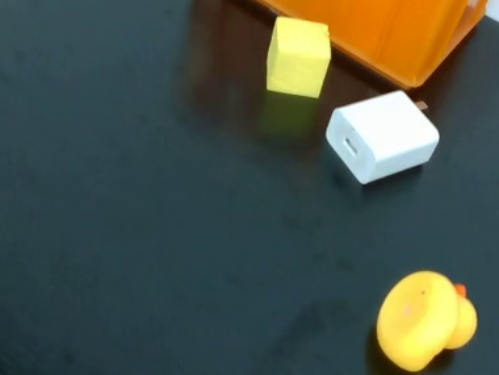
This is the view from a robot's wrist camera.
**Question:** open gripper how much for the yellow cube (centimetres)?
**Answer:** about 3.8 cm

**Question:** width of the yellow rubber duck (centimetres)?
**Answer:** about 5.1 cm

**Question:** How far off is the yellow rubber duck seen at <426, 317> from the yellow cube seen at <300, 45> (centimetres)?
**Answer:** about 19.9 cm

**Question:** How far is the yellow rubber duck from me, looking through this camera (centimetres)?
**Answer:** about 38.4 cm

